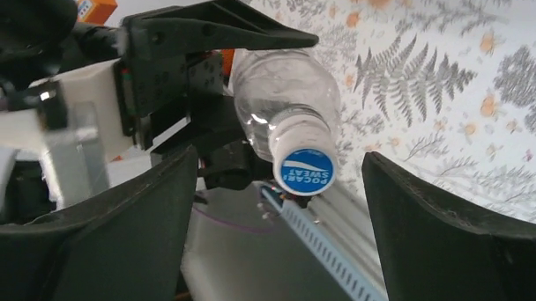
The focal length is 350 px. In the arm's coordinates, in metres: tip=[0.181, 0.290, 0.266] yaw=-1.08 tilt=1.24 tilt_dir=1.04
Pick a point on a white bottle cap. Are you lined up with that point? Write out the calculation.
White bottle cap: at (301, 143)
Going straight down, the gripper lands at: (290, 156)
Offset right in the picture: about 0.003 m
Offset up in the picture: about 0.005 m
Picture right, in the arm's axes = (cos(yaw), sin(yaw)) = (cos(-1.08), sin(-1.08)) = (0.471, -0.882)
Picture up, in the arm's axes = (-sin(yaw), cos(yaw)) = (0.882, 0.471)
Move = offset right * picture right + offset up * picture up = 0.003 * (0.471, -0.882) + 0.005 * (0.882, 0.471) = (0.006, 0.000) m
Target = tip + move = (0.181, 0.290) + (0.006, 0.000) = (0.187, 0.290) m
Distance to move = sqrt(0.006^2 + 0.000^2) = 0.006 m
Lined up (within 0.02 m)? 0.006 < 0.02, so yes
